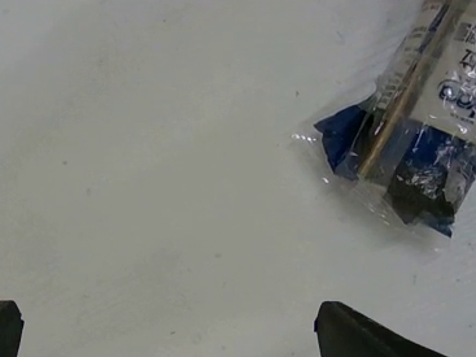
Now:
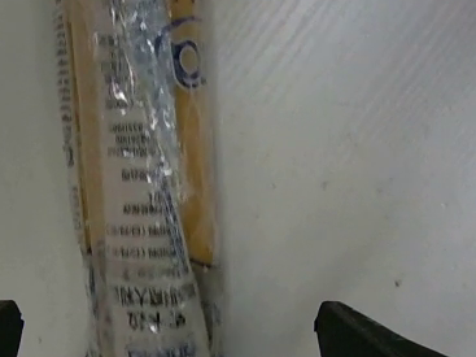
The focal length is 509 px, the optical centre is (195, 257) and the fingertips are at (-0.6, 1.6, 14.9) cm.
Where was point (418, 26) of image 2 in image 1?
out of view
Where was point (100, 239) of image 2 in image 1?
out of view
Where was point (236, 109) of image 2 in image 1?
out of view
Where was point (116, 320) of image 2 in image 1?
[448, 54]
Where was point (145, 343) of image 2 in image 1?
[466, 83]
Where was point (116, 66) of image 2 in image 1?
out of view
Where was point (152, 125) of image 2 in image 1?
out of view
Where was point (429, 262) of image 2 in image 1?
out of view
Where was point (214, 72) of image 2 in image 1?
out of view
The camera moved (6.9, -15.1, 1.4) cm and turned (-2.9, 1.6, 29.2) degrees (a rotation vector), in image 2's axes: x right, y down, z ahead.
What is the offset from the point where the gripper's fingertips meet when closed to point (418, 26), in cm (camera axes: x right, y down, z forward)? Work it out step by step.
In image 1: out of view, so can't triangulate
Estimated depth ≈ 17.7 cm
Right of the camera ≈ 7.9 cm
Down from the camera ≈ -8.1 cm
From the fingertips = (right, down, depth) - fingertips = (7.9, -8.1, 17.7) - (-0.6, 1.6, 14.9) = (8.5, -9.7, 2.8) cm
Between the fingers? no
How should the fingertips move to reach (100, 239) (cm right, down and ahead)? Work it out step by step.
In image 1: out of view, so can't triangulate
Estimated depth ≈ 17.8 cm
Right of the camera = (x - centre x) · depth / focal length = (100 - 195) · 17.8 / 509 = -3.3 cm
Down from the camera = (y - centre y) · depth / focal length = (239 - 257) · 17.8 / 509 = -0.6 cm
From the fingertips = (right, down, depth) - fingertips = (-3.3, -0.6, 17.8) - (-0.6, 1.6, 14.9) = (-2.7, -2.2, 2.9) cm
Between the fingers? no
